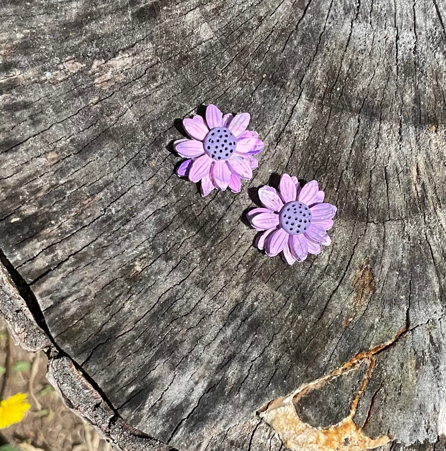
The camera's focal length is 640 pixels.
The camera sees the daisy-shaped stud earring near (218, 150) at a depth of 0.172 m.
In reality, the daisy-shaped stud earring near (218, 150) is 0.024 m wide.
